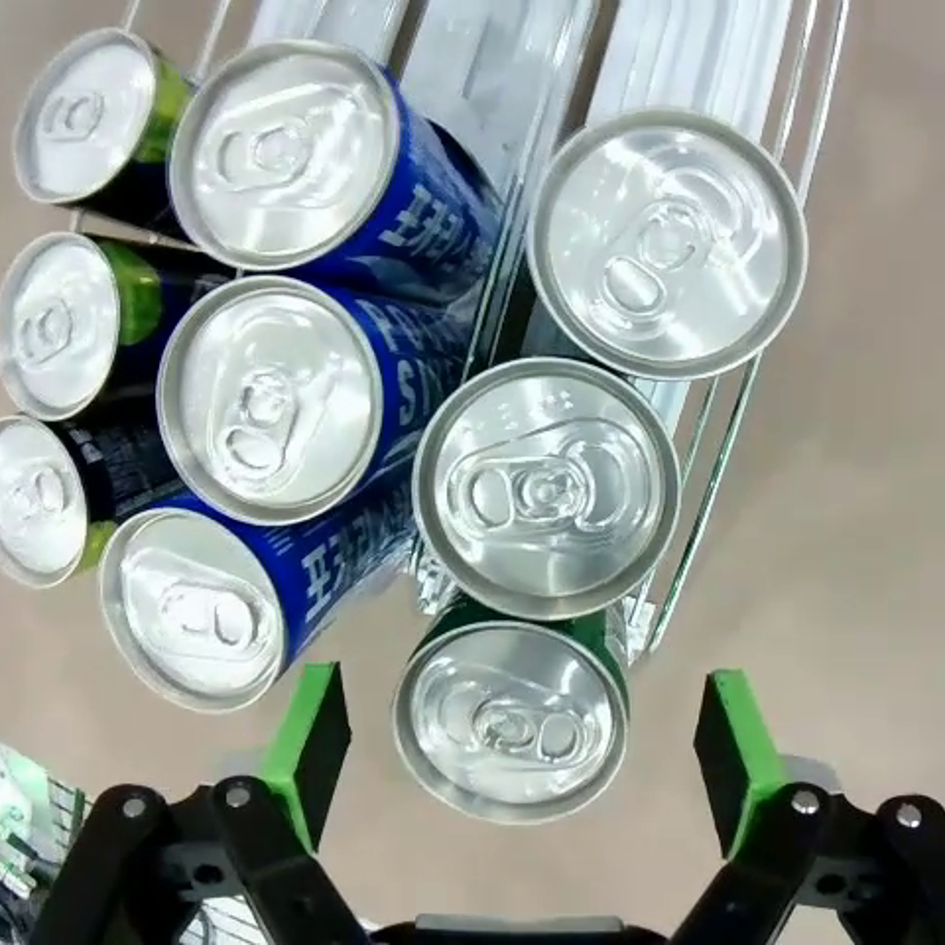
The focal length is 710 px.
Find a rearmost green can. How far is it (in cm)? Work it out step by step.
Location: (510, 717)
Endpoints: (394, 721), (625, 721)
Size in pixels = 625 - 394 = 231 px
Actual size ~ 5.2 cm
Depth = focal length * actual size / size in pixels = 710 * 5.2 / 231 = 16.0 cm
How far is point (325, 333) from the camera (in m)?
0.14
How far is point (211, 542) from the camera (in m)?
0.15
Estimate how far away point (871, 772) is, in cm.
29.1
